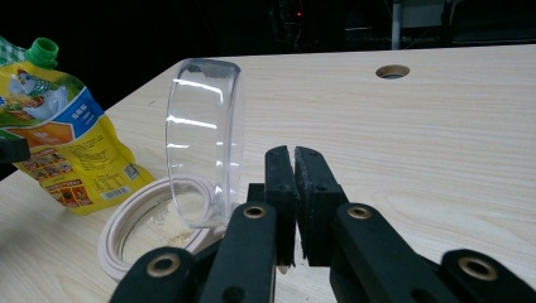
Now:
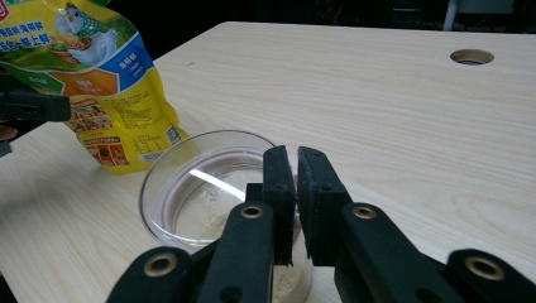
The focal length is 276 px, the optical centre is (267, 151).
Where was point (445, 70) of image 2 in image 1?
[371, 85]
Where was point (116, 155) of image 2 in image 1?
[79, 197]
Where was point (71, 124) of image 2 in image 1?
[33, 173]
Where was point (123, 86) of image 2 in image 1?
[77, 134]
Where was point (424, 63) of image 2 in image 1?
[354, 81]
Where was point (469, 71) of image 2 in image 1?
[390, 84]
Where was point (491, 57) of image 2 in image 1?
[407, 70]
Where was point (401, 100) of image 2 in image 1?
[334, 116]
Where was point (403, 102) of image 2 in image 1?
[336, 118]
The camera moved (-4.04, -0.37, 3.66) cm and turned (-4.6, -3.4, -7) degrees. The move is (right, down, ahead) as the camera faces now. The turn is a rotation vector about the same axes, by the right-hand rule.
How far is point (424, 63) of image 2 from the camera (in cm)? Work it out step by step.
Match in image 1: (354, 81)
Lens distortion: small
With the camera's turn undone = (354, 81) rotated by (4.6, 3.4, 7) degrees = (384, 68)
Shift in x = 384 - 424 = -40 px
Pixels from centre = 384 - 267 = 117 px
Depth = (focal length * move right - pixels from centre * move ahead) / shift = (276 * (-4.04) - 117 * 3.66) / (-40) = (-1115.04 - 428.22) / (-40) = -1543.26 / (-40) = 38.6 cm
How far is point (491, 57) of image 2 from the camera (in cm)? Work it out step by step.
Match in image 1: (407, 70)
Lens distortion: small
With the camera's turn undone = (407, 70) rotated by (4.6, 3.4, 7) degrees = (443, 62)
Shift in x = 443 - 491 = -48 px
Pixels from centre = 443 - 267 = 176 px
Depth = (focal length * move right - pixels from centre * move ahead) / shift = (276 * (-4.04) - 176 * 3.66) / (-48) = (-1115.04 - 644.16) / (-48) = -1759.2 / (-48) = 36.6 cm
